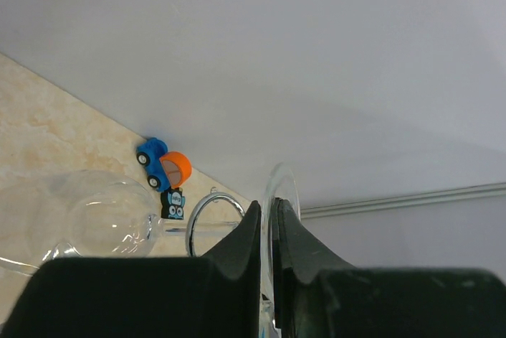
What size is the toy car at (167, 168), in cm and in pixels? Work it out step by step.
True span ≈ 10.3 cm
Edges: (152, 138), (176, 187)
Span in pixels = √((176 - 152)² + (187 - 138)²) = 55 px
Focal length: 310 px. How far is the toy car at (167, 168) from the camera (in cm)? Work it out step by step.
Depth = focal length · true span / span in pixels = 310 · 10.3 / 55 = 58.1 cm
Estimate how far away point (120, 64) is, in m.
0.415
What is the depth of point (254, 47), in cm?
39.8
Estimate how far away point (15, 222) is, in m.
0.371
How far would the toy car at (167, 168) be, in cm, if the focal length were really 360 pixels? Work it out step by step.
Depth = focal length · true span / span in pixels = 360 · 10.3 / 55 = 67.4 cm
